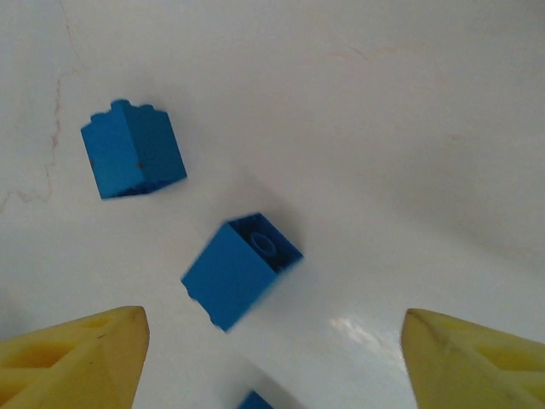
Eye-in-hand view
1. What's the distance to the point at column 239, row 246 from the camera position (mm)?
approximately 137 millimetres
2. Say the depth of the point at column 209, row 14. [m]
approximately 0.166 metres
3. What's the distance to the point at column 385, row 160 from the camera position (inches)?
approximately 5.4 inches
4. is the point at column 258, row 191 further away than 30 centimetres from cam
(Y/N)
N
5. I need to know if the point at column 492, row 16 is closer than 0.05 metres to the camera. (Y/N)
N
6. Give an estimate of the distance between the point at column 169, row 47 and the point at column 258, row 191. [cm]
approximately 9.3 centimetres
